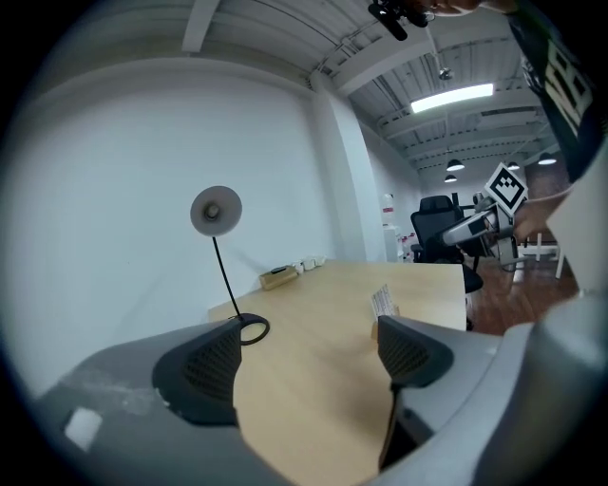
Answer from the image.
Give the depth of pixel <339, 212> relative to the camera.
a: 990 mm
b: 2002 mm
c: 2846 mm
d: 1408 mm
=> d
From this vantage point, how far off is pixel <248, 327>?
a: 489 mm
b: 713 mm
=> a
Distance from camera to pixel <389, 209> minus distance to pixel <263, 368>: what is it?
a: 5567 mm
b: 10877 mm
c: 2849 mm
d: 1458 mm
=> d
In this picture, how far from the camera is the stand near <382, 302>?
a: 172 mm
b: 88 mm
c: 45 mm
d: 334 mm
=> d
